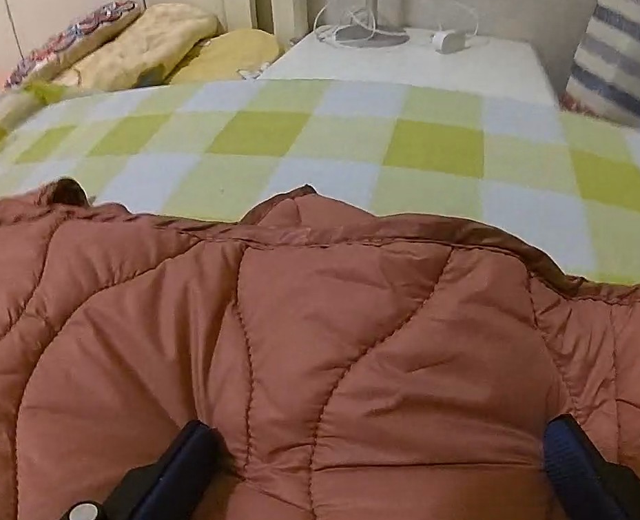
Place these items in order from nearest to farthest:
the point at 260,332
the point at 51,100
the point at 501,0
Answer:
the point at 260,332, the point at 51,100, the point at 501,0

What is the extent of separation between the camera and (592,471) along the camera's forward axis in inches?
2.68

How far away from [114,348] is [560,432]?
0.421 feet

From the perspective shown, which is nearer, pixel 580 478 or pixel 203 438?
pixel 580 478

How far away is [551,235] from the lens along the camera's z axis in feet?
0.618

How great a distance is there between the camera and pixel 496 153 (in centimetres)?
23.8

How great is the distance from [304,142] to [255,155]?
0.103 feet

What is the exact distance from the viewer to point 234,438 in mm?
103

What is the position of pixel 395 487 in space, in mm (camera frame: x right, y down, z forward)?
(16, 51, 86)

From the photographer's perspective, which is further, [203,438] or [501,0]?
[501,0]

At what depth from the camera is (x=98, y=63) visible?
734mm

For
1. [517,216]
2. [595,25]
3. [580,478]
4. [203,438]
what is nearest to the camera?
[580,478]

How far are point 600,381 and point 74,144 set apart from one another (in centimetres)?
38.8

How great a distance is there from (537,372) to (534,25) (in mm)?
990

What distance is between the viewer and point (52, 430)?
0.318 ft

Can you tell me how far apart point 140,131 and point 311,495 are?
30.0 centimetres

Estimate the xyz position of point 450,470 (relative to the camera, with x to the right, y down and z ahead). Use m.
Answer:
(0.030, 0.048, 0.087)

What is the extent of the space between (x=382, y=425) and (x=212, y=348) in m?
0.056

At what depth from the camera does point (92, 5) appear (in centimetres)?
97.8

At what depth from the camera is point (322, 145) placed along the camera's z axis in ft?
0.835

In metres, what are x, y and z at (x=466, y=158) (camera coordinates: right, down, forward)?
(0.083, -0.061, 0.235)

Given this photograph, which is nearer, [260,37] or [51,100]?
[51,100]

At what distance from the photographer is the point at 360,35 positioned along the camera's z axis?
82.0 cm
